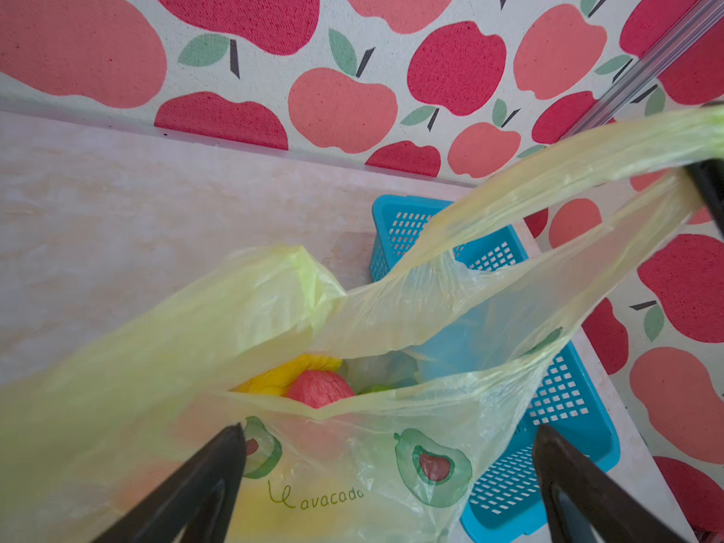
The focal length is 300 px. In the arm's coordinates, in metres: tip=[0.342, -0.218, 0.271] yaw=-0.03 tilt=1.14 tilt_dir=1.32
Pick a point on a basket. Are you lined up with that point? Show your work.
Basket: at (504, 512)
Going straight down, the gripper lands at: (264, 483)
Offset right in the picture ≈ 0.199 m
Offset up in the picture ≈ -0.022 m
Picture right, in the arm's axes = (cos(yaw), sin(yaw)) = (cos(-0.03), sin(-0.03)) = (1.000, -0.030)
Picture up, in the arm's axes = (-sin(yaw), cos(yaw)) = (0.030, 1.000)
Move = offset right × picture right + offset up × picture up = 0.199 × (1.000, -0.030) + (-0.022) × (0.030, 1.000) = (0.198, -0.028) m
Goal = tip + move = (0.342, -0.218) + (0.198, -0.028) = (0.540, -0.246) m
Length of the move = √(0.198² + (-0.028)²) = 0.200 m
Lined up (within 0.02 m)? 0.200 ≥ 0.02, so no
